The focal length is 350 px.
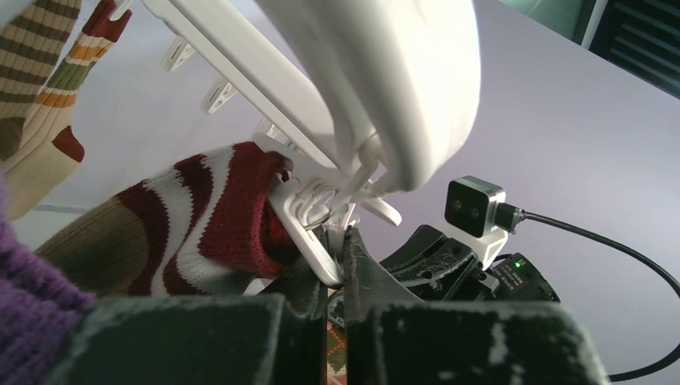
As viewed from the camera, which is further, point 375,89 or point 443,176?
point 443,176

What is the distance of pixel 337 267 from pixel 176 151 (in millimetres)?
744

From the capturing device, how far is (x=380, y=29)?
0.225 ft

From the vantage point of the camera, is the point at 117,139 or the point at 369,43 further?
the point at 117,139

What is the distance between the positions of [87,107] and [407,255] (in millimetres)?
602

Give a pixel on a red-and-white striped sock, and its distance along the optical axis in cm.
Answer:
(208, 216), 11.7 cm

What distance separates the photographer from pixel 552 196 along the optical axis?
72.8cm

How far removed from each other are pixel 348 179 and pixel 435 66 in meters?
0.041

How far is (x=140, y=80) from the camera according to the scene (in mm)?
603

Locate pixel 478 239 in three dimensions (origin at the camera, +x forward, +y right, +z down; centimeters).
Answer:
(27.0, 10.8, 3.6)

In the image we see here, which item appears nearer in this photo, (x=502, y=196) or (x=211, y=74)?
(x=502, y=196)

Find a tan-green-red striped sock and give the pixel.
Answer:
(70,77)

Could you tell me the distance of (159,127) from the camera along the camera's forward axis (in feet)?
2.244

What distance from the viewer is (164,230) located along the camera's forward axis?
124 millimetres

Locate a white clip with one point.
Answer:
(309,233)

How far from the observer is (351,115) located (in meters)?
0.087

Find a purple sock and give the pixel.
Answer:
[32, 313]

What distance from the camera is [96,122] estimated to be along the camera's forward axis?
0.601 m

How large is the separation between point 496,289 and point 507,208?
62 millimetres

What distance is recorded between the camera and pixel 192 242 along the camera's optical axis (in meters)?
0.117

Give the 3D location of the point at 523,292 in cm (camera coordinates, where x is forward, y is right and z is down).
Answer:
(27.5, 14.6, 7.9)
